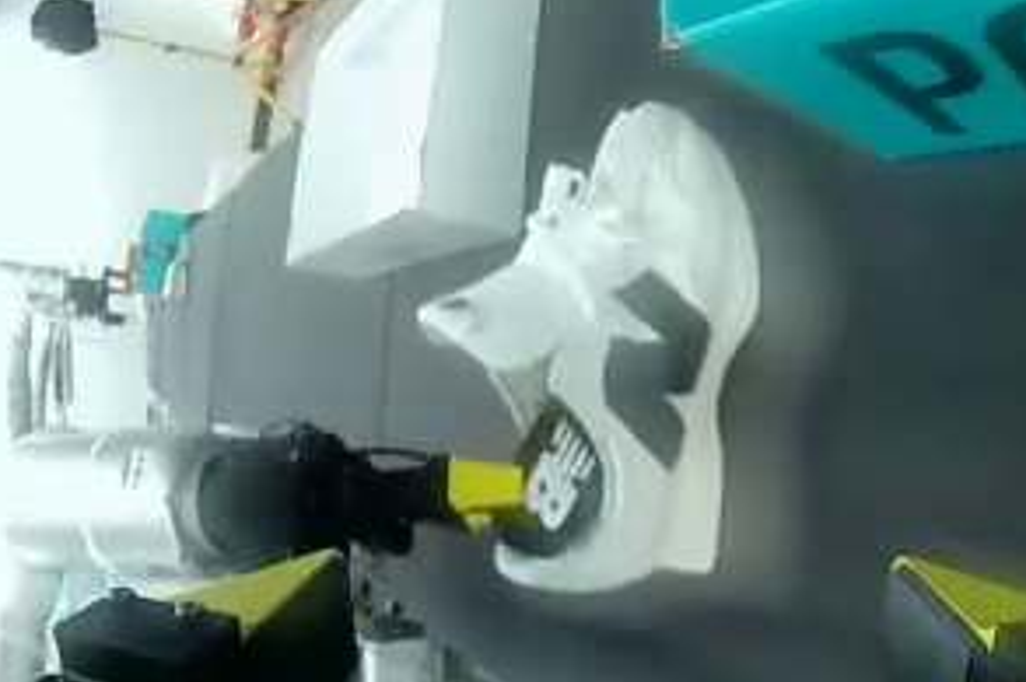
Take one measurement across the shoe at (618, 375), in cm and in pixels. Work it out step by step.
Physical span: about 24.4 cm
Opposite edges: (553, 170), (680, 567)
Span in the image = sqrt((680 - 553)^2 + (567 - 170)^2) = 417 px
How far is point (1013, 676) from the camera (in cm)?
6.7
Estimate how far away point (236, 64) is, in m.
4.270
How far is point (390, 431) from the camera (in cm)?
77.8
